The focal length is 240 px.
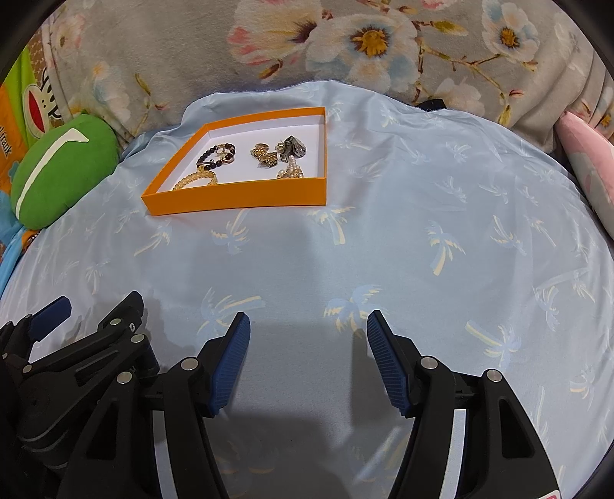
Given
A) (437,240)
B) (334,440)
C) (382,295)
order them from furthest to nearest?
(437,240) > (382,295) > (334,440)

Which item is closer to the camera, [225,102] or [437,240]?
[437,240]

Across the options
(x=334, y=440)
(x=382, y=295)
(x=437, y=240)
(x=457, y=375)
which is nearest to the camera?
(x=457, y=375)

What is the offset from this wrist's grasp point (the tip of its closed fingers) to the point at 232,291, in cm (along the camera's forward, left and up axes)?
(2.8, 5.3, 1.3)

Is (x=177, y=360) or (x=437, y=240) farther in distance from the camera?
(x=437, y=240)

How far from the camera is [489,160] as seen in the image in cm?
26.9

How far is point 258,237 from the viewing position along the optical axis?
0.631 feet

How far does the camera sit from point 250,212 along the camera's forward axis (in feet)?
0.709

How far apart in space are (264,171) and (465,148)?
0.304 meters

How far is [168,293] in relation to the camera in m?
0.159

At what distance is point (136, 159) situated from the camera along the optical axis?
1.167ft

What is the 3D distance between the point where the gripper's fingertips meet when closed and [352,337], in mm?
26

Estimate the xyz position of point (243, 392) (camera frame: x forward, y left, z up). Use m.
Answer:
(0.111, 0.035, -0.073)

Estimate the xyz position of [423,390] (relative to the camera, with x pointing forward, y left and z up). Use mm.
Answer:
(63, -38, -44)

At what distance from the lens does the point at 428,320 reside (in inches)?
5.19

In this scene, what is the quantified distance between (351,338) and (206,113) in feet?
1.481

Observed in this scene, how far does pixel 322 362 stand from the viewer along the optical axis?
121mm

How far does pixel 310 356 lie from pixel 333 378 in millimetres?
18

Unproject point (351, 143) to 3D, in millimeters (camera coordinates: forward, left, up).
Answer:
(300, -60, 159)

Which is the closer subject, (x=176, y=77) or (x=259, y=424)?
(x=259, y=424)

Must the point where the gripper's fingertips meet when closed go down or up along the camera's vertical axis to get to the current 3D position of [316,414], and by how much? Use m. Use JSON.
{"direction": "down", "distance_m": 0.042}

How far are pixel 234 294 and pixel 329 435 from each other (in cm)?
10.7

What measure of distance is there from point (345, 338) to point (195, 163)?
313 millimetres

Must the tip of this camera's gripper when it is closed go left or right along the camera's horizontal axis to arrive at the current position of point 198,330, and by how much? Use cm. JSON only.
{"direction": "left", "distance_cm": 7.2}

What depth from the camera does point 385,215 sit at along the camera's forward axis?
199 millimetres

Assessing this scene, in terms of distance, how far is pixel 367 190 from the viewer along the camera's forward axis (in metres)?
0.222

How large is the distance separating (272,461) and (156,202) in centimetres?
25.7
